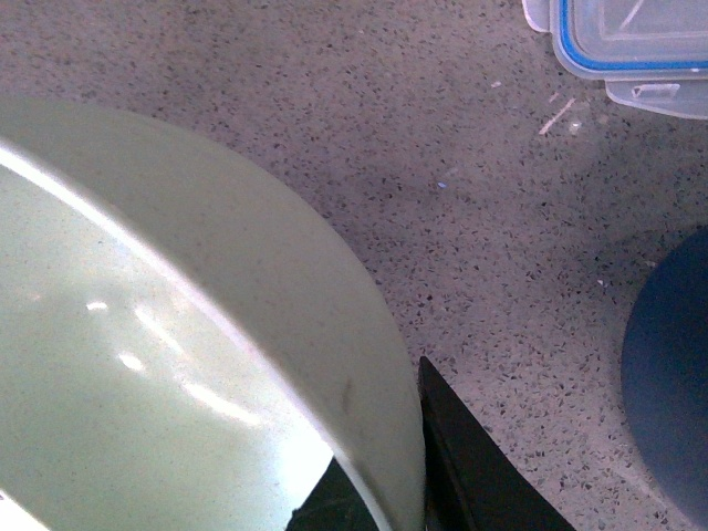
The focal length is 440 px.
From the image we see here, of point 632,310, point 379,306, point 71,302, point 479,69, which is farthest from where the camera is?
point 479,69

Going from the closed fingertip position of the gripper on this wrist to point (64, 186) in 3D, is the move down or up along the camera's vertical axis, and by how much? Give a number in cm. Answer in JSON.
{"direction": "up", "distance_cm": 3.2}

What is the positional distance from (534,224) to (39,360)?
200mm

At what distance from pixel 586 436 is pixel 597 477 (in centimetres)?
1.8

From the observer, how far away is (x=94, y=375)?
139 millimetres

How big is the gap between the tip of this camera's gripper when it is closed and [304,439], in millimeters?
48

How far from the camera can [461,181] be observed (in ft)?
0.69

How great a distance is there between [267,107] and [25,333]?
147 mm

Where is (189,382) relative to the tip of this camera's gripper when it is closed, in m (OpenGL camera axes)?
(-0.062, -0.014, -0.043)

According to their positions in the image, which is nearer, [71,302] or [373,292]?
[373,292]

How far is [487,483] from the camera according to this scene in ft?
0.21

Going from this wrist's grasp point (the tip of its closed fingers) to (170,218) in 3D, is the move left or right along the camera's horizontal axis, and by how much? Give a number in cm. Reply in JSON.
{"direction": "left", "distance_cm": 3.1}

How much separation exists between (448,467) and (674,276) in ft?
0.58

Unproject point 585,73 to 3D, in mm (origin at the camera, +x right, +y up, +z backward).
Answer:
(107, 92, -202)

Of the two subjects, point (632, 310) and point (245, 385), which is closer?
point (245, 385)

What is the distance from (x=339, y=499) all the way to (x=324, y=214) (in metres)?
0.17

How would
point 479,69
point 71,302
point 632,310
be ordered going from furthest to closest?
1. point 479,69
2. point 632,310
3. point 71,302

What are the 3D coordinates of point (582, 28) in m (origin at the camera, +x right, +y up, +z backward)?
(0.104, 0.111, -0.200)

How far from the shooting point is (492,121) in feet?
0.69

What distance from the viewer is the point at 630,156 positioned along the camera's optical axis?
203 millimetres

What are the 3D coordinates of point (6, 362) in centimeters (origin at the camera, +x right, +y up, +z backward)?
(-10.2, -2.7, -12.8)

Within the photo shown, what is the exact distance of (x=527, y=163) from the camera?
207 mm

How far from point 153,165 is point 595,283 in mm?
196

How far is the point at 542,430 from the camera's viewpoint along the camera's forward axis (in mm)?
196

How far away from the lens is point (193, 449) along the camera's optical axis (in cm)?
14.2

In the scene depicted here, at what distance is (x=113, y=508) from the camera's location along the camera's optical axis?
0.13 meters
